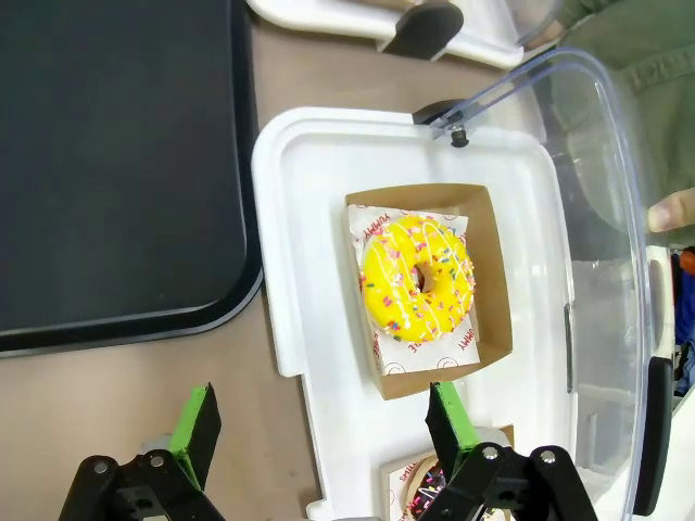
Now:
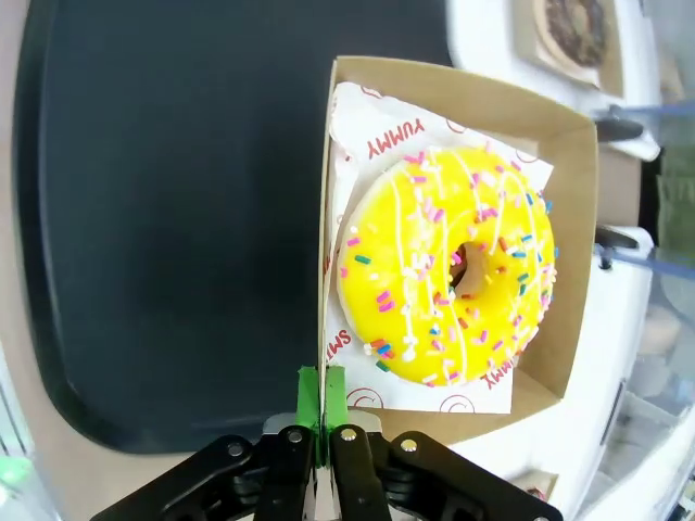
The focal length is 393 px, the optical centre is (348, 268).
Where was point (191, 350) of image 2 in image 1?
[31, 250]
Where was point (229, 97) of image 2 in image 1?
[75, 55]
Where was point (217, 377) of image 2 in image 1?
[51, 277]
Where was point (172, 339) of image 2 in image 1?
[18, 241]
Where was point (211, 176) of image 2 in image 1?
[56, 108]
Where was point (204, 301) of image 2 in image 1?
[44, 204]
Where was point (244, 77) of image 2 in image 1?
[86, 42]
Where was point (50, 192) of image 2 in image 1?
out of view
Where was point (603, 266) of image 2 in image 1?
[455, 142]
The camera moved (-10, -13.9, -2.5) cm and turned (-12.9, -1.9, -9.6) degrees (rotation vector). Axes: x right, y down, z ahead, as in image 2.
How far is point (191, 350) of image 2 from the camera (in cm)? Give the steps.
Match in image 1: (31, 250)
Lens distortion: too large to triangulate
Estimated depth ≈ 22.0 cm
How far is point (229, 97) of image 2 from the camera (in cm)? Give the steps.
Match in image 1: (75, 55)
Lens distortion: too large to triangulate
Estimated depth ≈ 20.0 cm
